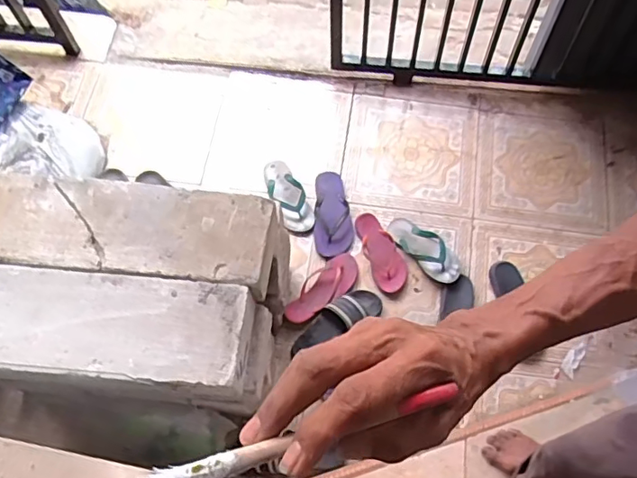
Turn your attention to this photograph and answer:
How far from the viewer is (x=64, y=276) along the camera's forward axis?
3.547ft

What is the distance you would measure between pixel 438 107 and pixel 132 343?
1198mm

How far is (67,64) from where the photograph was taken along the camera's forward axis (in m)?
1.941

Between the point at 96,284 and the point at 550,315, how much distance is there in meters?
0.929

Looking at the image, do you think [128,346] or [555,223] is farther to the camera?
[555,223]

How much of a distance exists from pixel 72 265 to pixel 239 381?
40.0 centimetres

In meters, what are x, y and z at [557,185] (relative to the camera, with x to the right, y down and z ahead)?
(0.723, -0.159, 1.606)

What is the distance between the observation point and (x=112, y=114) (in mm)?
1827

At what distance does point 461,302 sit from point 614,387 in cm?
42.7

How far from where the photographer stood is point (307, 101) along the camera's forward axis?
1.789 meters

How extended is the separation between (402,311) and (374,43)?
4.173ft

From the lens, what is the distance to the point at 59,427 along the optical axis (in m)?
1.193

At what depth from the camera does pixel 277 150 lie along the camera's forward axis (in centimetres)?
170.8

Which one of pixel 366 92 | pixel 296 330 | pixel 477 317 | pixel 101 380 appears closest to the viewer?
pixel 477 317

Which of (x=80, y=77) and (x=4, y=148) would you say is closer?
(x=4, y=148)

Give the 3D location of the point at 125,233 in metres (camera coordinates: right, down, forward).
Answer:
(-0.379, -0.007, 1.122)

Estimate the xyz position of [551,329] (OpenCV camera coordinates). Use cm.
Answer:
(15.0, 5.8, 33.2)

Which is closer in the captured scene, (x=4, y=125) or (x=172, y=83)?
(x=4, y=125)

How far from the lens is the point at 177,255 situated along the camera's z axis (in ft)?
3.563

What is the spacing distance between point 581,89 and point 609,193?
34.6 centimetres

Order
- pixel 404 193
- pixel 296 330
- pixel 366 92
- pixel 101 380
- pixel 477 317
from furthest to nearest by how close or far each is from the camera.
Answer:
pixel 366 92, pixel 404 193, pixel 296 330, pixel 101 380, pixel 477 317

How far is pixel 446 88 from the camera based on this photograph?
1.777 m

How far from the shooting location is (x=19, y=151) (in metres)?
1.620
